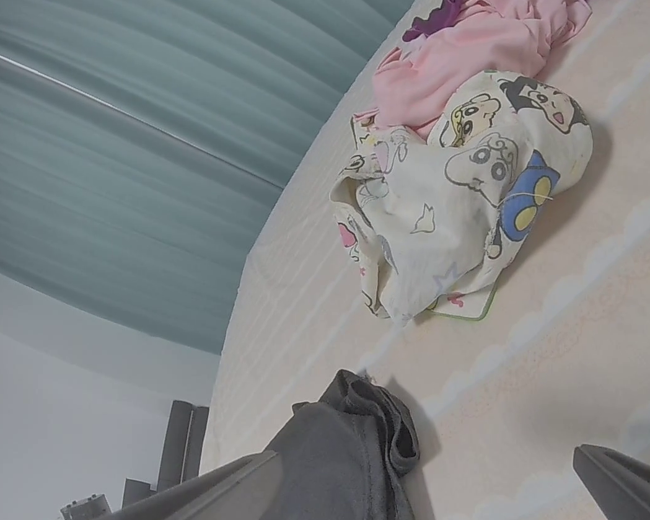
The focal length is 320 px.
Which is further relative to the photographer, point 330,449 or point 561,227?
point 330,449

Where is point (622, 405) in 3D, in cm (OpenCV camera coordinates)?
(11.3, 5.6, 8.2)

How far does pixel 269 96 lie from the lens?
1.517m

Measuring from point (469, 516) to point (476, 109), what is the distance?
22.9 centimetres

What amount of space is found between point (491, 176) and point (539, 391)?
110mm

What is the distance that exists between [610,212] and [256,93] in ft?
5.439

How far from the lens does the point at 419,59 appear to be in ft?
0.740

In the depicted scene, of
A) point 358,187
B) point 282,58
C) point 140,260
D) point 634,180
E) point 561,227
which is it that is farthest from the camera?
point 140,260

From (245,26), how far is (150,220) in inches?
47.07

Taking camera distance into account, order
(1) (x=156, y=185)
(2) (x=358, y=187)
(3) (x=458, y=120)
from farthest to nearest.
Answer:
(1) (x=156, y=185), (2) (x=358, y=187), (3) (x=458, y=120)

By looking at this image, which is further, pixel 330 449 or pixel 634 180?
pixel 330 449

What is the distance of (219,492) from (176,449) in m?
2.534

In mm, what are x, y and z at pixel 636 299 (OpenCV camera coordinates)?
(129, 14, 93)

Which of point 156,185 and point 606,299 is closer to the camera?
point 606,299

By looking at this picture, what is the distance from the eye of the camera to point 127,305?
2337 millimetres

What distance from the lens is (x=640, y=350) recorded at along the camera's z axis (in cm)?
8.4

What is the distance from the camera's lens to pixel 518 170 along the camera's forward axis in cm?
13.8

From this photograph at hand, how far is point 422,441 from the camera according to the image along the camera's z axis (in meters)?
0.177

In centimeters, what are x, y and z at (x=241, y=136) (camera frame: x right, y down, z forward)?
(-43.8, -62.2, 163.9)

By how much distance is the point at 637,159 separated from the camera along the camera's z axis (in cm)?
11.3

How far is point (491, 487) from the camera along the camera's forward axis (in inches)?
4.71

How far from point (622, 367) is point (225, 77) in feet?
5.748

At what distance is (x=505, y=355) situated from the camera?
5.85 inches
